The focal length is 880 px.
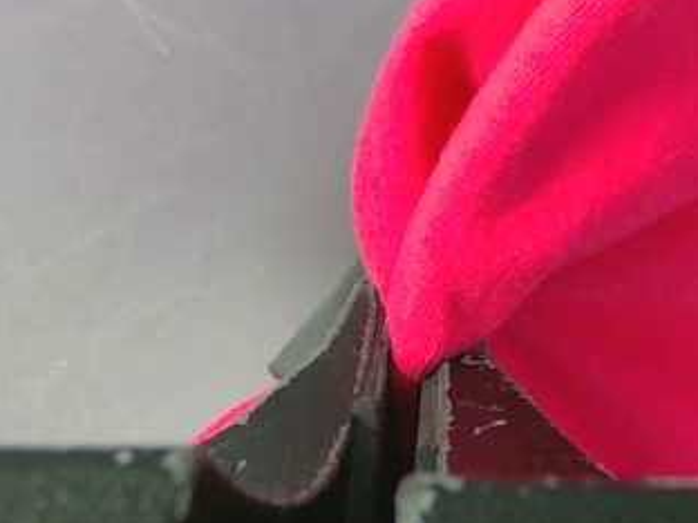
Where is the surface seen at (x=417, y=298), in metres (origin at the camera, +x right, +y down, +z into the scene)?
(0.008, 0.004, 0.105)

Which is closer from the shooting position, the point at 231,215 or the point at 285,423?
the point at 285,423

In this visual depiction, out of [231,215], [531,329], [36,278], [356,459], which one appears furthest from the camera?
[231,215]

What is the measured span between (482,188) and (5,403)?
32.6 centimetres

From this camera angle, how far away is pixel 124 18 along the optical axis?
33.8cm

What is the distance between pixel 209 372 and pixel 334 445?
368mm

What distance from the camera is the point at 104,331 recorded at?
395 millimetres

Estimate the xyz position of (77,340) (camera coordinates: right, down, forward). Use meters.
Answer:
(-0.113, 0.033, 0.389)

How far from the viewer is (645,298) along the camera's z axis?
0.144 meters

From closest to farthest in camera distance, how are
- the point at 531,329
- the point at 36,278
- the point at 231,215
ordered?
the point at 531,329 → the point at 36,278 → the point at 231,215

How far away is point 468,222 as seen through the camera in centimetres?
10.4

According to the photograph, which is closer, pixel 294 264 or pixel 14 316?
pixel 14 316

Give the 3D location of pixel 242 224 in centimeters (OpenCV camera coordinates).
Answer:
(-4.8, -1.8, 41.5)

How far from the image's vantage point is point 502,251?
0.346 feet

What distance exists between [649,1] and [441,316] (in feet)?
0.148

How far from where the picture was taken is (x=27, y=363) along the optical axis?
380 millimetres

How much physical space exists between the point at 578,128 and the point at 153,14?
0.272 metres

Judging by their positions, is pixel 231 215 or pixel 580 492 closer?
pixel 580 492

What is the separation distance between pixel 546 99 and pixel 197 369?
1.169ft

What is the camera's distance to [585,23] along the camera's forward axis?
0.097 m

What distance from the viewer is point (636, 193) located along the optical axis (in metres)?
0.111

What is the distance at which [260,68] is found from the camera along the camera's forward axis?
0.384 metres

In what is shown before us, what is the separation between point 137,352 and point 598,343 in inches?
11.79
